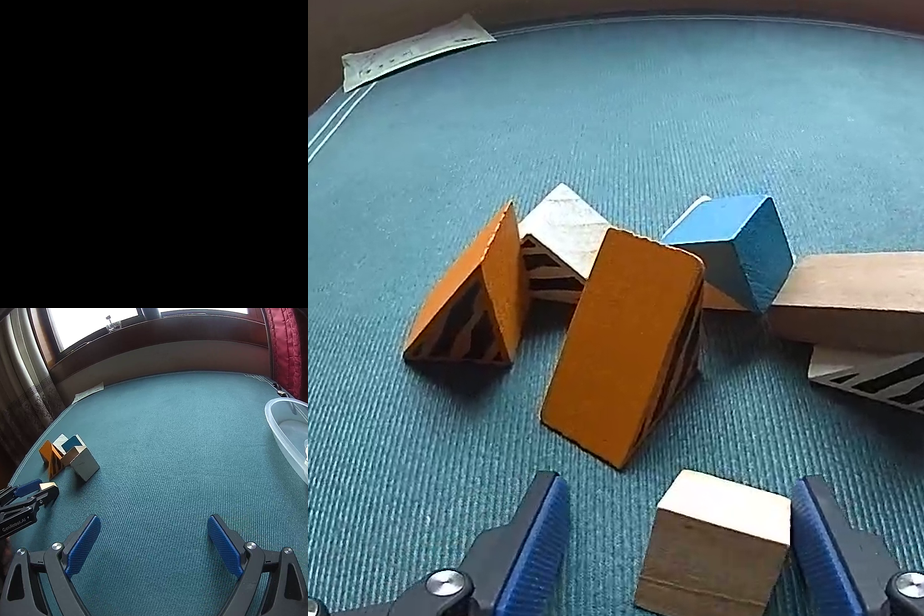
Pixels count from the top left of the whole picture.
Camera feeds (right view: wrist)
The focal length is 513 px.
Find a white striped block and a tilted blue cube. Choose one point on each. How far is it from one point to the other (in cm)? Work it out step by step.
White striped block: pixel (560, 253), depth ≈ 15.8 cm
Tilted blue cube: pixel (739, 253), depth ≈ 14.2 cm
Offset in the image plane ≈ 5.5 cm
Depth offset = 15.8 - 14.2 = 1.6 cm
Total distance = √(offset in the image plane² + depth offset²) = √(5.5² + 1.6²) = 5.7 cm
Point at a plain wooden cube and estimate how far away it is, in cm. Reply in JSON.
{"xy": [716, 550], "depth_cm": 10.1}
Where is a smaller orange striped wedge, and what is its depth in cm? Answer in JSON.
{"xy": [468, 303], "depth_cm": 13.4}
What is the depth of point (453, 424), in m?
0.142
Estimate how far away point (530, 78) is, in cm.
31.7
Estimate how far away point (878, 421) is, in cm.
14.5
